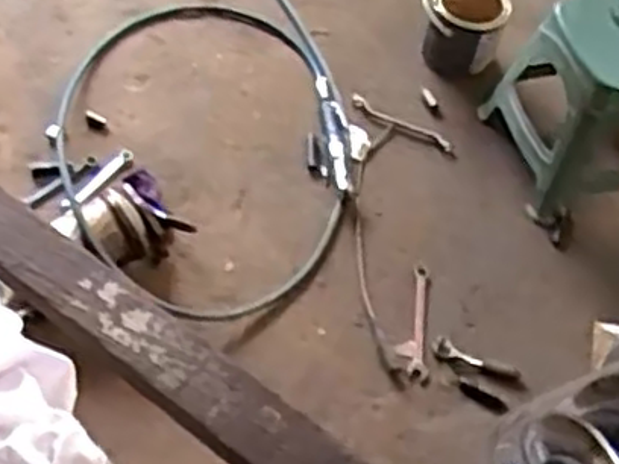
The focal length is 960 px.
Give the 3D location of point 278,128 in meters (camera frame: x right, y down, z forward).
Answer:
(-0.060, -0.200, 1.842)

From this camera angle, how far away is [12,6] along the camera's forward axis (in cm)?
189.5

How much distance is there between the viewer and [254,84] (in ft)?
6.254

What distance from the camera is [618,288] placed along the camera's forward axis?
1791mm

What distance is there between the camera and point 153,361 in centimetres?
41.9

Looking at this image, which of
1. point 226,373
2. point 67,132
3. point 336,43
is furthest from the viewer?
point 336,43

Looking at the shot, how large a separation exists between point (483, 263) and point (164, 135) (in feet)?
2.123

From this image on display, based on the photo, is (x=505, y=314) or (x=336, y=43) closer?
(x=505, y=314)

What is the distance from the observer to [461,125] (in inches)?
75.98

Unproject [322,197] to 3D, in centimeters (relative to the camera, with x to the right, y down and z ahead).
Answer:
(2.3, -6.4, 178.9)

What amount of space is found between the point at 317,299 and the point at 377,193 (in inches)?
9.92

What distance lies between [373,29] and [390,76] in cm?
12.1

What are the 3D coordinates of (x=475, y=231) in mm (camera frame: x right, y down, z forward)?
(312, -3, 1840)

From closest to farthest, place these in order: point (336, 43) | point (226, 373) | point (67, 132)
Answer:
point (226, 373) → point (67, 132) → point (336, 43)

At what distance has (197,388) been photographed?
1.363 feet

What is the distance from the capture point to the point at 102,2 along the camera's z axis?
1957 mm

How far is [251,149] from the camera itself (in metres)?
1.824

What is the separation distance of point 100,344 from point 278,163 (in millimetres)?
1395

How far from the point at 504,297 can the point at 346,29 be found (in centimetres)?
66.3

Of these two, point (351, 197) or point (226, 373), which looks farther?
point (351, 197)

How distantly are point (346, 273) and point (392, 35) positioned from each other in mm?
577

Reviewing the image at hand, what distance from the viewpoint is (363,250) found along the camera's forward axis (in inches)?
69.84

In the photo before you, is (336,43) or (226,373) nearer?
(226,373)
